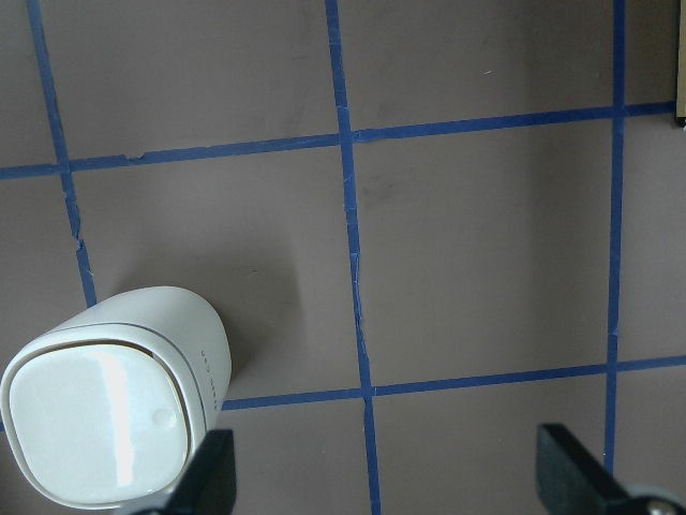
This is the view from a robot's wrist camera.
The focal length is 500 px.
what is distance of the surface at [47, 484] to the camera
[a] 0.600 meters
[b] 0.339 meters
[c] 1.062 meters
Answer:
b
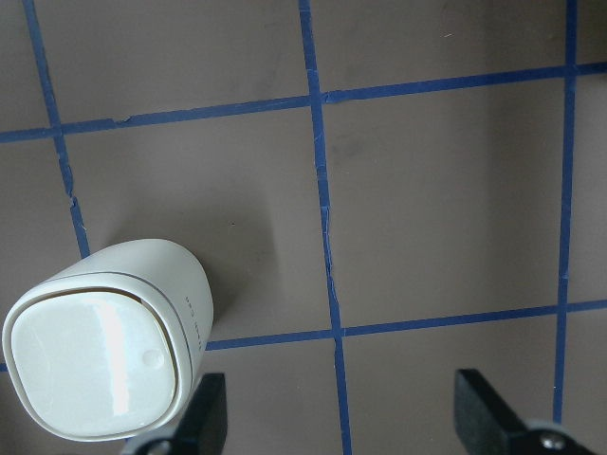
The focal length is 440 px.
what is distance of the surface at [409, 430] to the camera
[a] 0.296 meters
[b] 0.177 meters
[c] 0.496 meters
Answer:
c
